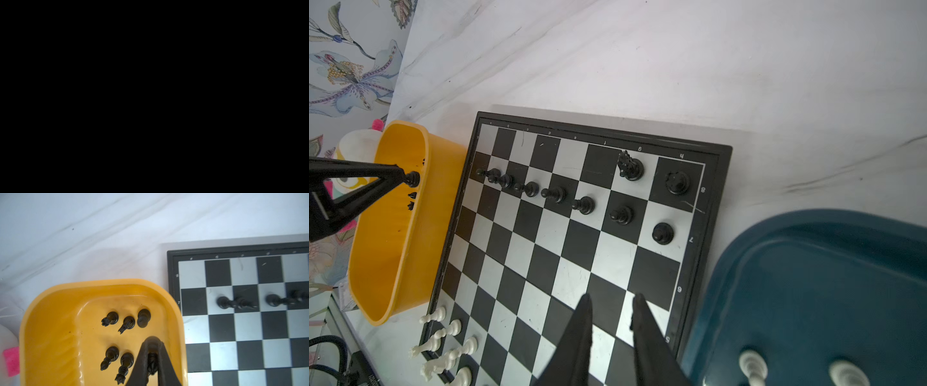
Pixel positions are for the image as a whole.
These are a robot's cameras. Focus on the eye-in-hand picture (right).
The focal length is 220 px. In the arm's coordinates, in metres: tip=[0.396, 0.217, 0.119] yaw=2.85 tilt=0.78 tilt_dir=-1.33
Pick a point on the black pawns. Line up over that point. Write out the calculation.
Black pawns: pixel (585, 205)
Spot straight below the gripper: (654, 270)
Error right in the image: about -0.057 m
Error up in the image: about 0.049 m
Image right, in the arm's axes = (cos(yaw), sin(yaw)) = (cos(2.85), sin(2.85)) = (-0.958, 0.287)
Image up, in the arm's axes = (-sin(yaw), cos(yaw)) = (-0.287, -0.958)
Move = error right * image right + error up * image up = -0.057 * (-0.958, 0.287) + 0.049 * (-0.287, -0.958) = (0.041, -0.063) m
Target = tip + move = (0.396, 0.217) + (0.041, -0.063) = (0.437, 0.154) m
Distance to move = sqrt(0.041^2 + (-0.063)^2) = 0.075 m
Lined up to begin with (within 0.02 m)? 0.075 >= 0.02, so no
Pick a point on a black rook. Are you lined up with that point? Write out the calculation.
Black rook: pixel (676, 182)
Spot straight below the gripper: (654, 270)
Error right in the image: about 0.022 m
Error up in the image: about 0.062 m
Image right, in the arm's axes = (cos(yaw), sin(yaw)) = (cos(2.85), sin(2.85)) = (-0.958, 0.287)
Image up, in the arm's axes = (-sin(yaw), cos(yaw)) = (-0.287, -0.958)
Move = error right * image right + error up * image up = 0.022 * (-0.958, 0.287) + 0.062 * (-0.287, -0.958) = (-0.039, -0.053) m
Target = tip + move = (0.396, 0.217) + (-0.039, -0.053) = (0.357, 0.164) m
Distance to move = sqrt((-0.039)^2 + (-0.053)^2) = 0.066 m
Lined up (within 0.02 m)? 0.066 >= 0.02, so no
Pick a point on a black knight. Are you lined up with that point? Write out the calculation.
Black knight: pixel (630, 167)
Spot straight below the gripper: (654, 270)
Error right in the image: about -0.012 m
Error up in the image: about 0.074 m
Image right, in the arm's axes = (cos(yaw), sin(yaw)) = (cos(2.85), sin(2.85)) = (-0.958, 0.287)
Image up, in the arm's axes = (-sin(yaw), cos(yaw)) = (-0.287, -0.958)
Move = error right * image right + error up * image up = -0.012 * (-0.958, 0.287) + 0.074 * (-0.287, -0.958) = (-0.010, -0.074) m
Target = tip + move = (0.396, 0.217) + (-0.010, -0.074) = (0.386, 0.143) m
Distance to move = sqrt((-0.010)^2 + (-0.074)^2) = 0.075 m
Lined up (within 0.02 m)? 0.075 >= 0.02, so no
